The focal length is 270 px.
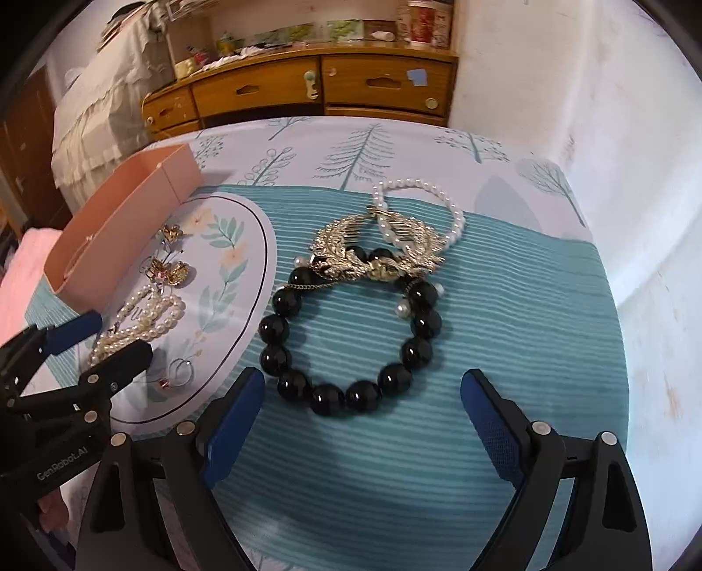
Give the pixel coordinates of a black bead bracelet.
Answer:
[347, 334]

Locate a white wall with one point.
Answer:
(592,110)

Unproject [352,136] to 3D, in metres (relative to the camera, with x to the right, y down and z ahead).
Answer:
(-0.009, -0.162, 0.230)

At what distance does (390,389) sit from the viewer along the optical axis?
0.338 ft

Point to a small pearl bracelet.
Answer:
(437, 191)

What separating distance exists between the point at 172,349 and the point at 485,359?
0.514 feet

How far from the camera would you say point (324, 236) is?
5.23 inches

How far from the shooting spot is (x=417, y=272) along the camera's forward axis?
12.3cm

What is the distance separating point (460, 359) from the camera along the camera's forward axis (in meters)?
0.11

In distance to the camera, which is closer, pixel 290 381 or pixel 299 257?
pixel 290 381

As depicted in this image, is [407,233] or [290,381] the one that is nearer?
[290,381]

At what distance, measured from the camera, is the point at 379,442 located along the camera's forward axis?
9.6cm

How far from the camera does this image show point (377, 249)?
0.441ft

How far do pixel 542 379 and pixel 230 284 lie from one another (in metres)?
0.17

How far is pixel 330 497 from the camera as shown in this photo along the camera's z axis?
8.4 centimetres

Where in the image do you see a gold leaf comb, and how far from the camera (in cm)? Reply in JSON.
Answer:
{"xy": [377, 253], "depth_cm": 13.2}

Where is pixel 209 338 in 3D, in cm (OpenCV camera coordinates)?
(-7.7, 1.9, 11.9)

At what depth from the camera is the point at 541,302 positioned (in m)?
0.13

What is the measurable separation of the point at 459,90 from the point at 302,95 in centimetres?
48.3

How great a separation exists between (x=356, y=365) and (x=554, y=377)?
0.326 ft

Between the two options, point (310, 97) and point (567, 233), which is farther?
point (310, 97)

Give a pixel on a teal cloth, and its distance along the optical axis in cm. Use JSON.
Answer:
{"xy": [505, 330], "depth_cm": 12.0}
